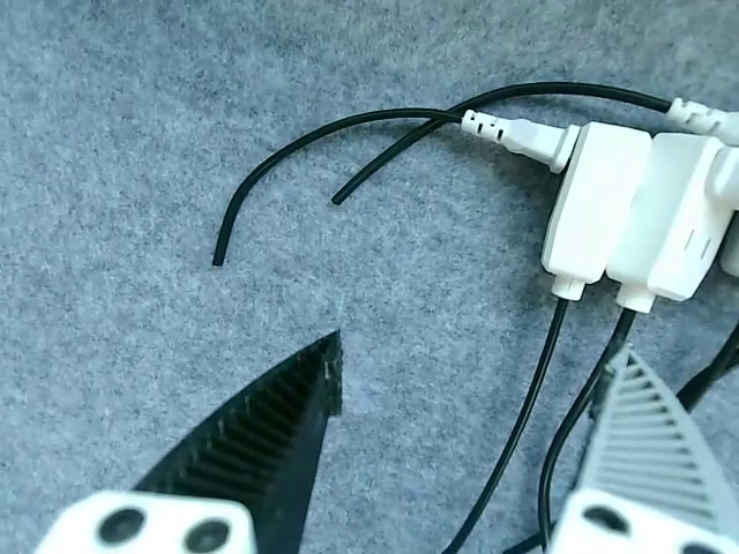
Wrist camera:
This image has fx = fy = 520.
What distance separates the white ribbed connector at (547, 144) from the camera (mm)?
168 millimetres.

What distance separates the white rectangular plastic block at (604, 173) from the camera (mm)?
161 millimetres.

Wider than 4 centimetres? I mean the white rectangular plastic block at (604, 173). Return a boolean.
false

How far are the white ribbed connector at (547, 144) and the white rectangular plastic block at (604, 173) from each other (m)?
Somewhere around 0.020 metres.

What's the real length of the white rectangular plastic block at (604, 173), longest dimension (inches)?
I'd guess 2.2 inches.

